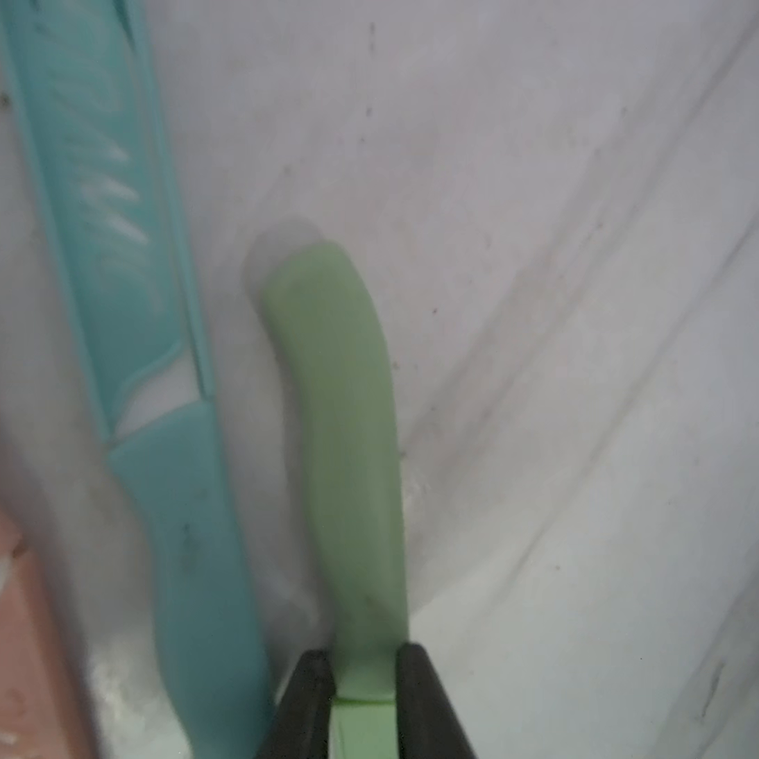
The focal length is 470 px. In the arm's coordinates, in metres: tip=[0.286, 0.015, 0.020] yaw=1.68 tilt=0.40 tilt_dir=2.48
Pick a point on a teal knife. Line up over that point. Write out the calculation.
Teal knife: pixel (73, 44)
Going straight down, the gripper lands at: (361, 673)
Gap right in the picture ≈ -0.042 m
Gap up in the picture ≈ 0.101 m
Picture right, in the arm's axes = (cos(yaw), sin(yaw)) = (cos(1.68), sin(1.68)) = (-0.109, 0.994)
Picture up, in the arm's axes = (-sin(yaw), cos(yaw)) = (-0.994, -0.109)
Move = gap right × picture right + gap up × picture up = -0.042 × (-0.109, 0.994) + 0.101 × (-0.994, -0.109) = (-0.096, -0.053) m
New position = tip + move = (0.286, 0.015) + (-0.096, -0.053) = (0.190, -0.038) m
Distance to move = √((-0.096)² + (-0.053)²) = 0.110 m
Lined up already (within 0.02 m)? 0.110 ≥ 0.02, so no
